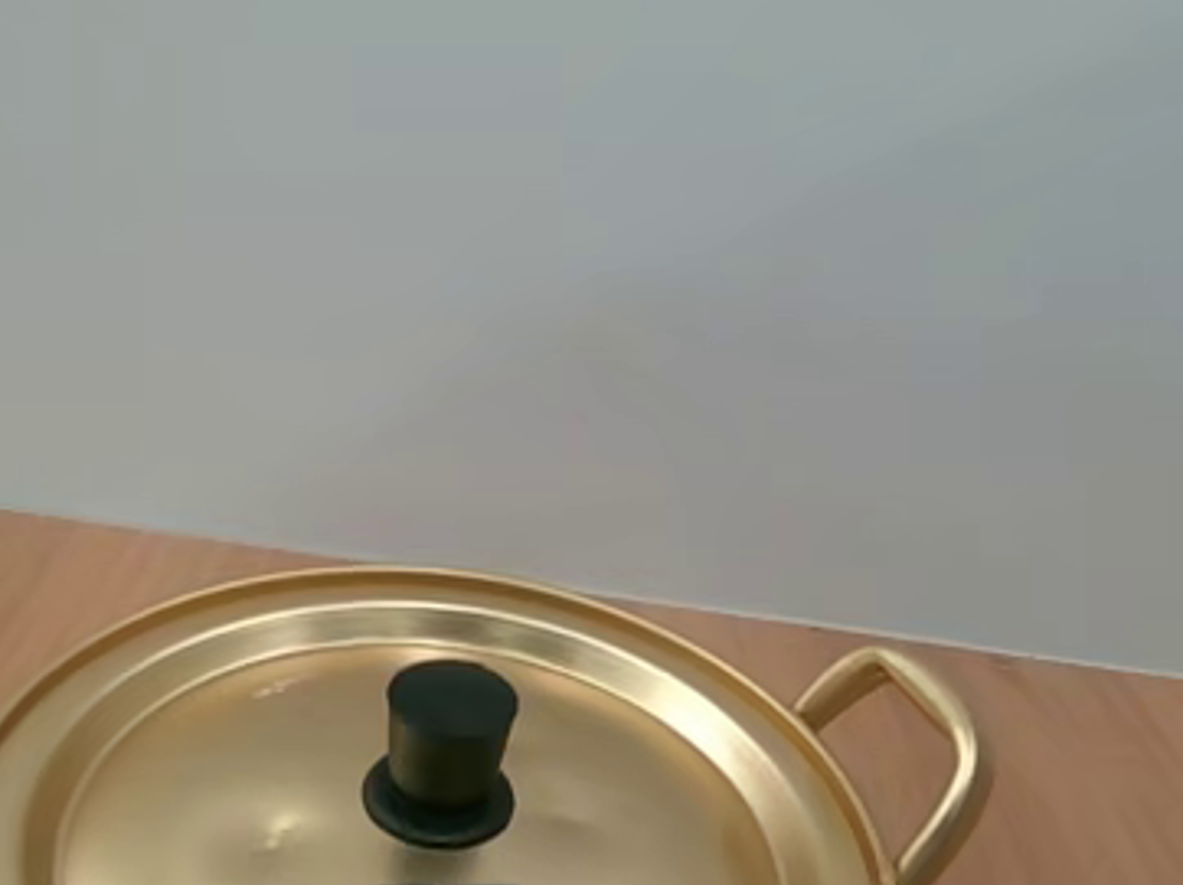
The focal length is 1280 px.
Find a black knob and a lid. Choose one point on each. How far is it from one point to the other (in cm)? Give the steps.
Black knob: at (436, 791), depth ~ 22.2 cm
Lid: at (240, 765), depth ~ 23.8 cm
Gap across the image ~ 3.9 cm
Depth gap = 23.8 - 22.2 = 1.6 cm
Distance = sqrt(gap across the image**2 + depth gap**2) = sqrt(3.9**2 + 1.6**2) = 4.2 cm
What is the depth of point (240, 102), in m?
0.357
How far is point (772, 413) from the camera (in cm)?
41.1
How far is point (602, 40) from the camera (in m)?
0.348
